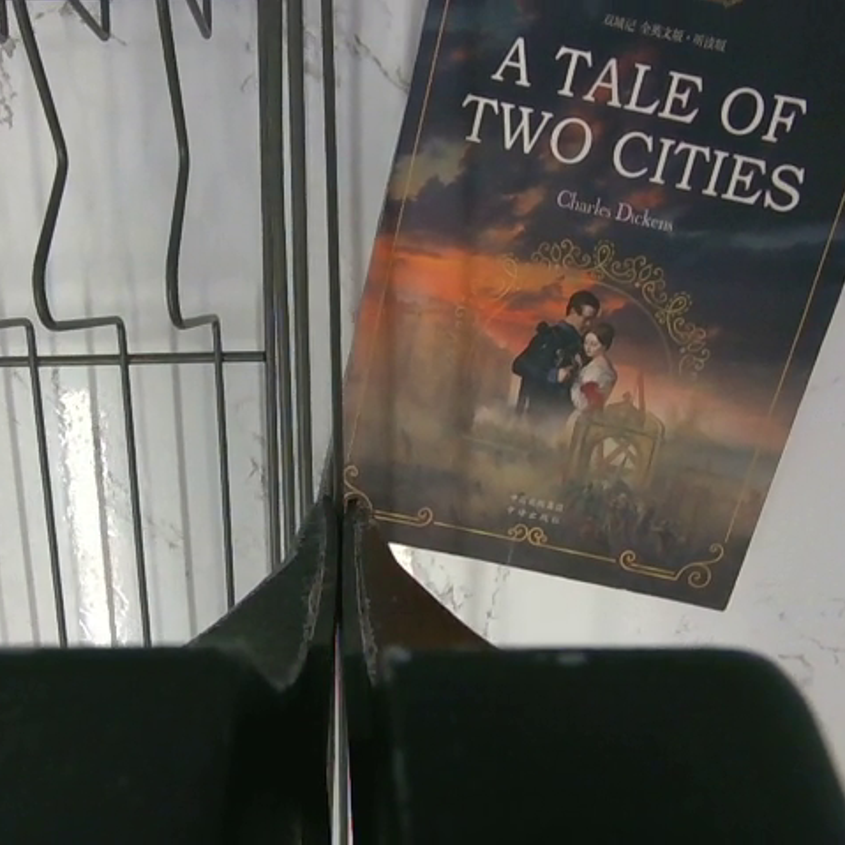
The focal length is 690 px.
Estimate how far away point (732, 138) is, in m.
0.210
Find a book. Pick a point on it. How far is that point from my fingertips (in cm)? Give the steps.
Where the fingertips would meet: at (342, 519), depth: about 14.9 cm
Book: at (634, 182), depth: about 21.4 cm
Forward = object depth - fingertip depth = 21.4 - 14.9 = 6.5 cm
Right of the fingertips: about 9.0 cm
Down from the fingertips: about -9.6 cm
Straight-line distance = sqrt(forward^2 + right^2 + down^2) = sqrt(6.5^2 + 9.0^2 + (-9.6)^2) = 14.7 cm
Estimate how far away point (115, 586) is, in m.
0.262
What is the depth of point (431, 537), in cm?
23.8
